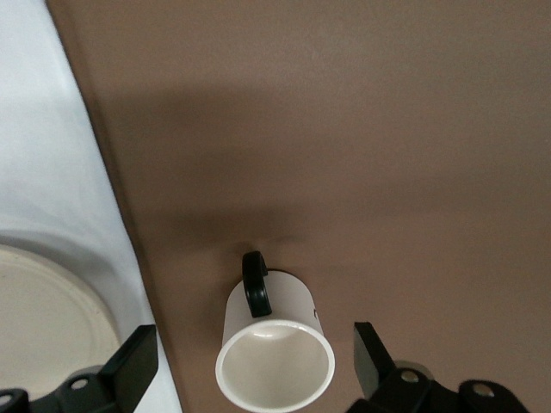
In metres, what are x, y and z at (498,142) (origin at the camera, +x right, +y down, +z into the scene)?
(0.204, -0.060, 0.305)

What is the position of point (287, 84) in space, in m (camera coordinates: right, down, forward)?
(0.009, -0.102, 0.276)

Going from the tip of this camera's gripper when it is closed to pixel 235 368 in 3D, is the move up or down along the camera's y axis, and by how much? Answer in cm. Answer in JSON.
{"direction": "down", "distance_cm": 8.8}

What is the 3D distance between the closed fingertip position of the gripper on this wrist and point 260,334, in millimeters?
205

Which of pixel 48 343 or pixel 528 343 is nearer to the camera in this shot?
pixel 48 343

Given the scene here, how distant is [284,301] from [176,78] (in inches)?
8.03

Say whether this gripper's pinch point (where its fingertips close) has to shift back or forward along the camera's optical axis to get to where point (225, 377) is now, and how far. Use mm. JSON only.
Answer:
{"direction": "forward", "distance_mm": 117}

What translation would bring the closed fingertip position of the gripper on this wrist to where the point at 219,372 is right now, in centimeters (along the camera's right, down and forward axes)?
(-3.7, 7.6, 10.8)

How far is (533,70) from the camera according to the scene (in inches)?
11.25

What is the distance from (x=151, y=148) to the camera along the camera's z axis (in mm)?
285

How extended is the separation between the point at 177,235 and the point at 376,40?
243 mm

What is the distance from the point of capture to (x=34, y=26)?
246 millimetres

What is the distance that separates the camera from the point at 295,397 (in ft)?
0.949

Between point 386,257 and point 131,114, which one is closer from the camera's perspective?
point 131,114

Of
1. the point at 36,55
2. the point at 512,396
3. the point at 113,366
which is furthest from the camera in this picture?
the point at 36,55

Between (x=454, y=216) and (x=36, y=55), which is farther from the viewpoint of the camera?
(x=454, y=216)

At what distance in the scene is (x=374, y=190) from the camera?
12.28 inches

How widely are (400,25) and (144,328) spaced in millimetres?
282

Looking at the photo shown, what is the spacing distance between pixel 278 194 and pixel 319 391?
0.564ft

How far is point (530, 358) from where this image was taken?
39.6 cm

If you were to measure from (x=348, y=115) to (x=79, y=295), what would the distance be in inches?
11.69

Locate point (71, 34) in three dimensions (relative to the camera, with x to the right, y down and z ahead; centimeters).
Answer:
(-15.8, -13.3, 25.3)

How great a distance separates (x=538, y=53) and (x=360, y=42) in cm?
15.5

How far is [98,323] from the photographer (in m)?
0.322

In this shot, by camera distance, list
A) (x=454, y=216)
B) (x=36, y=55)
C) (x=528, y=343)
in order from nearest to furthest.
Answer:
1. (x=36, y=55)
2. (x=454, y=216)
3. (x=528, y=343)

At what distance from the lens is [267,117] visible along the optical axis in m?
0.283

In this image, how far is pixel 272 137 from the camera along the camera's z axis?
0.289m
